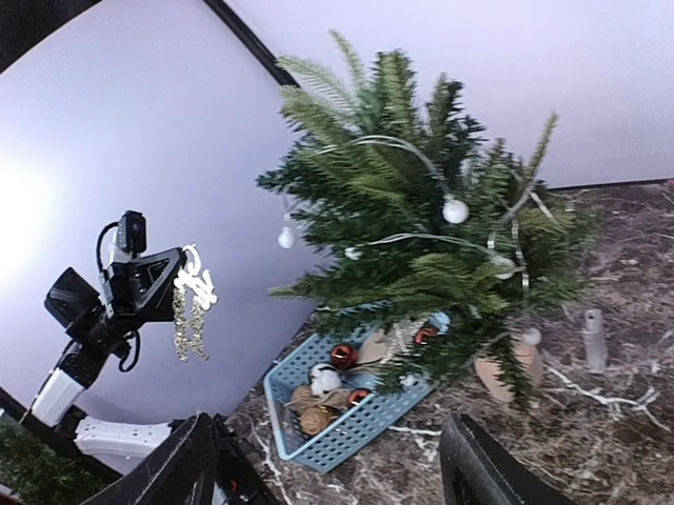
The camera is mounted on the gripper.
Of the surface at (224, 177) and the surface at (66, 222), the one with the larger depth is the surface at (224, 177).
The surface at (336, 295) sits 0.267 meters from the camera.
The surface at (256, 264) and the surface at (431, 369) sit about 0.643 meters from each other.
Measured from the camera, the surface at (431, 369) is 0.244 meters away.
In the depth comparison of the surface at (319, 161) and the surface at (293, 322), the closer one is the surface at (319, 161).
